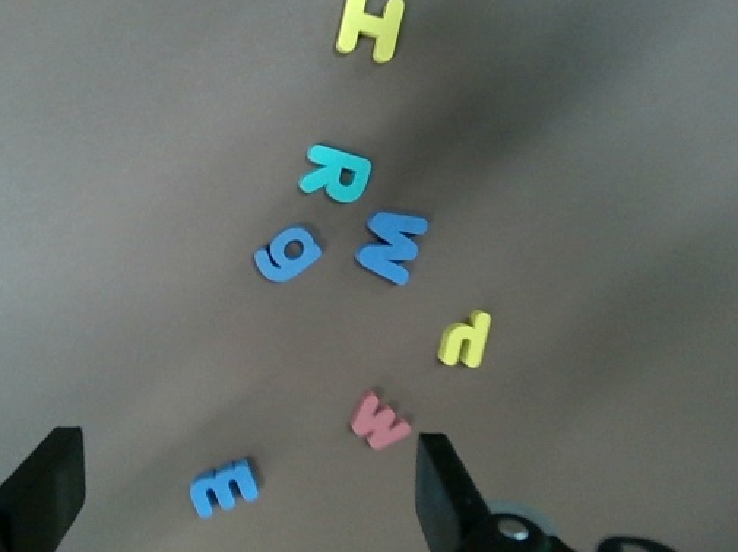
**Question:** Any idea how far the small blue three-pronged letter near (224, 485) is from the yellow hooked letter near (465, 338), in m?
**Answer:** approx. 0.164 metres

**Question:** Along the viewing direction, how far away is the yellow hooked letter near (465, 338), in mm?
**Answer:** approx. 329 millimetres

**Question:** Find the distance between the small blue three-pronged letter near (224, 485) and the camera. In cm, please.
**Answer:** approx. 32.6 centimetres

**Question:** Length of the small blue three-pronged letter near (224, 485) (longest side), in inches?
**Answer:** approx. 1.5 inches

